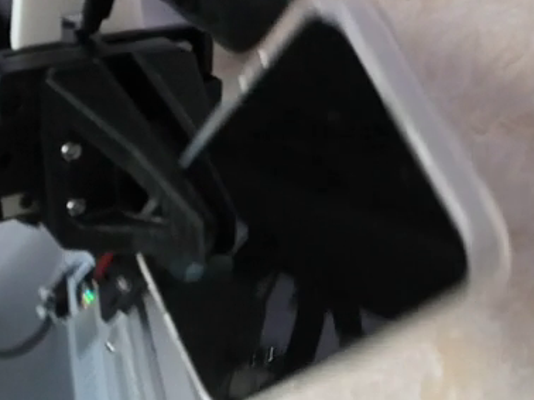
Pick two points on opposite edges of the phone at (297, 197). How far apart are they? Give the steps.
True size: about 7.0 cm
Edge pixels: (242, 85), (367, 338)
Size in pixels = sqrt((367 - 242)^2 + (338 - 85)^2) = 282 px
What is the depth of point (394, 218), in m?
0.150
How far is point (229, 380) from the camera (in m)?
0.216
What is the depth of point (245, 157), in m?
0.189
